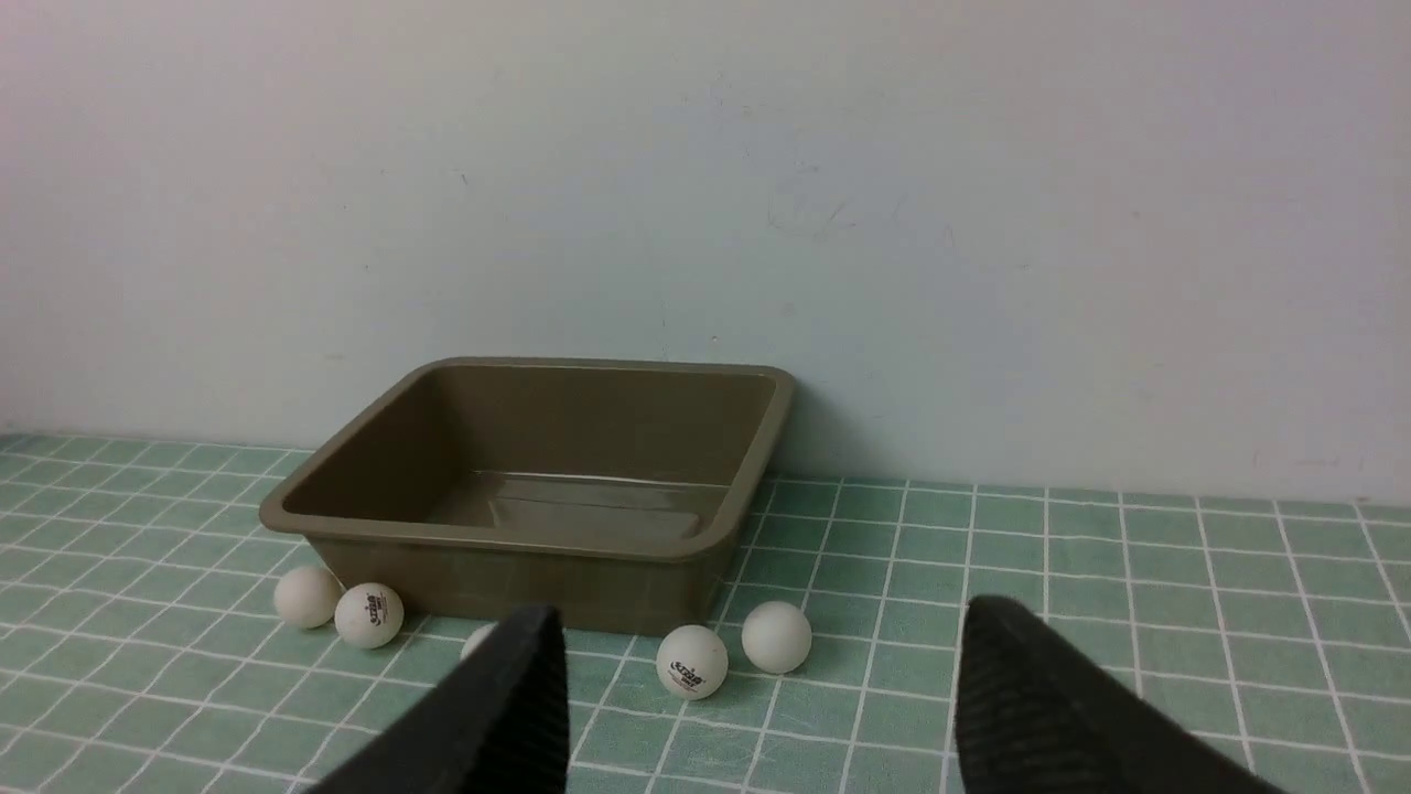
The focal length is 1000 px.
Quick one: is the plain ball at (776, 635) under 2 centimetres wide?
No.

